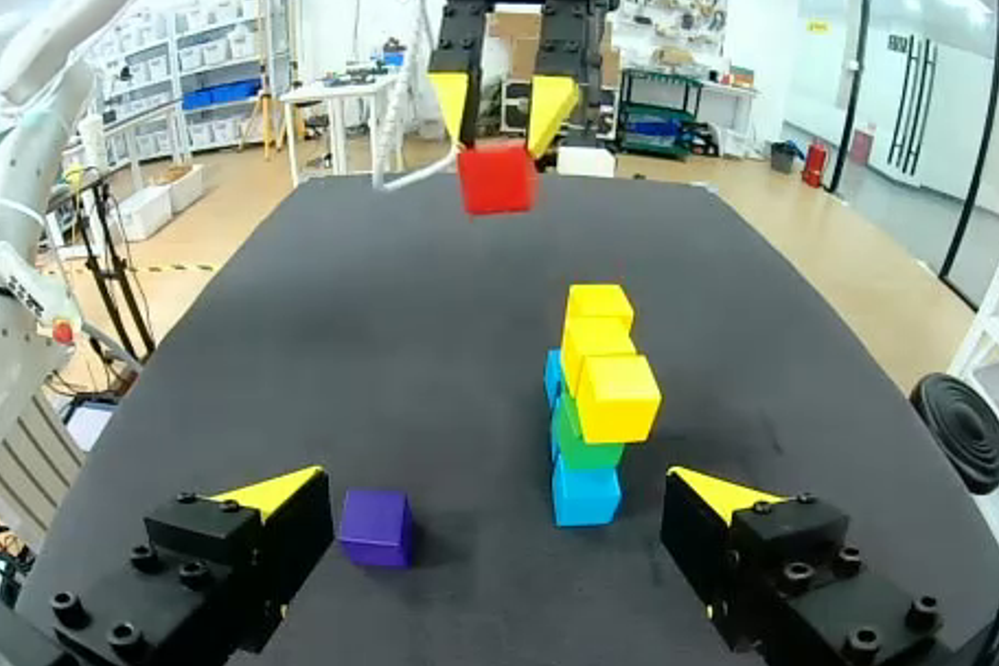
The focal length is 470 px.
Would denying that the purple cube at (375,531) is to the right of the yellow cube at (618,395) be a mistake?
no
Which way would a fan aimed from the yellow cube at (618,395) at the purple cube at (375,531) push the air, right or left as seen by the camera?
left
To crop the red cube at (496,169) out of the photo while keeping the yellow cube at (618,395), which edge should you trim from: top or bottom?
top
